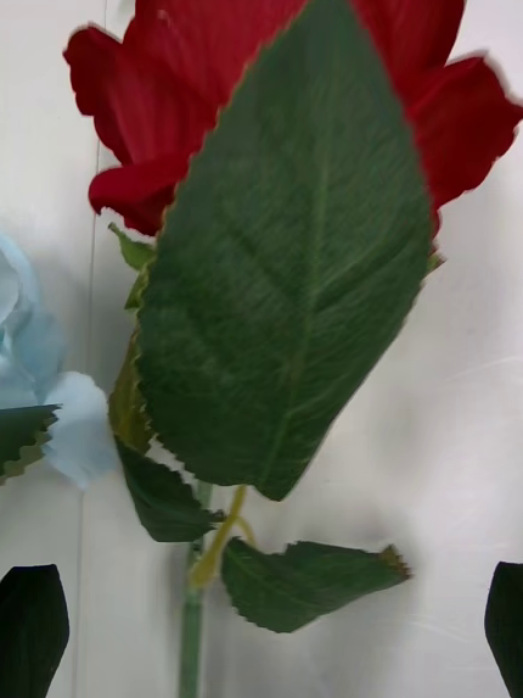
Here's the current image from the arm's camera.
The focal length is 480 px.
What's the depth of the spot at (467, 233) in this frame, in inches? approx. 5.3 in
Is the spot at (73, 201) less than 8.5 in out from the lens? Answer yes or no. yes
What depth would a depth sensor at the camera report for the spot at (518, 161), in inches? approx. 5.4 in
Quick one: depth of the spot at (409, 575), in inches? approx. 4.9 in
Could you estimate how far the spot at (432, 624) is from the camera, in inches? approx. 5.1 in
